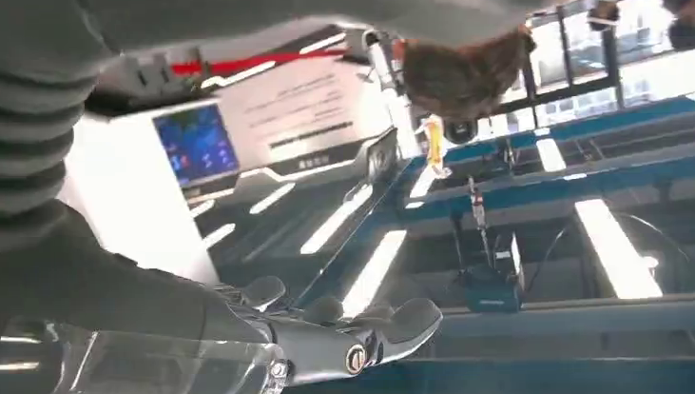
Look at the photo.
**Quick one: depth of the surface at 674,311?**
6.1 ft

**Quick one: depth of the surface at 641,295?**
6.4 ft

**Quick one: depth of the surface at 471,287?**
6.3 ft

**Quick one: depth of the surface at 511,285?**
6.0 ft

**Quick one: depth of the surface at 120,103?**
3.9 ft

**Quick one: depth of the surface at 635,320?**
6.3 ft

